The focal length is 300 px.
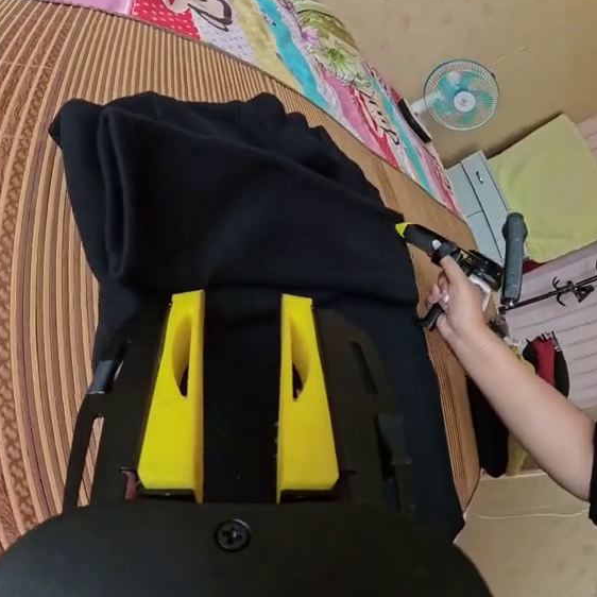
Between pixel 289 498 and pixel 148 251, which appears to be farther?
pixel 148 251

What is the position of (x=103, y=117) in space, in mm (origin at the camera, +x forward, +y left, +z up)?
(139, 116, 116)

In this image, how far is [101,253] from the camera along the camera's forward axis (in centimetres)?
14.2

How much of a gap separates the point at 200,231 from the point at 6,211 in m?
0.130

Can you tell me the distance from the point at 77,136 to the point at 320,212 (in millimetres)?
224

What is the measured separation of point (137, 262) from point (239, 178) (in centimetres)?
11.5

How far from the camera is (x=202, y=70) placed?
0.944ft

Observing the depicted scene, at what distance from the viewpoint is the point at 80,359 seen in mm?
137

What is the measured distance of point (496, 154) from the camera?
207.5cm

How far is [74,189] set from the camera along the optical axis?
13.7 cm

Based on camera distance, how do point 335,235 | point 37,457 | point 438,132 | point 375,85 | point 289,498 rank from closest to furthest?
point 289,498
point 37,457
point 335,235
point 375,85
point 438,132

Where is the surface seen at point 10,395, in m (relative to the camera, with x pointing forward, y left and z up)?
(0.102, 0.147, -0.051)

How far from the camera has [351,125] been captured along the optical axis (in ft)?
2.093

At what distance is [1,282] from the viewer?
0.365 ft

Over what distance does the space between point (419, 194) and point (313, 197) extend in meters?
0.670

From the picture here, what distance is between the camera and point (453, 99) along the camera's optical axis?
3.709 ft

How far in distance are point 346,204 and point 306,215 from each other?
82 mm

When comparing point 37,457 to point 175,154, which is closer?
point 37,457

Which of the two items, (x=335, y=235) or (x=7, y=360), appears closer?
(x=7, y=360)

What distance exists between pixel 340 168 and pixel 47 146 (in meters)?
0.334

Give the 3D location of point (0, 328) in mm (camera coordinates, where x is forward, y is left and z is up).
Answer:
(106, 157, -16)

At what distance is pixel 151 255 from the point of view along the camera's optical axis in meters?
0.156

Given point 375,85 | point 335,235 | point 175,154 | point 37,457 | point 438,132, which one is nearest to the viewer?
point 37,457
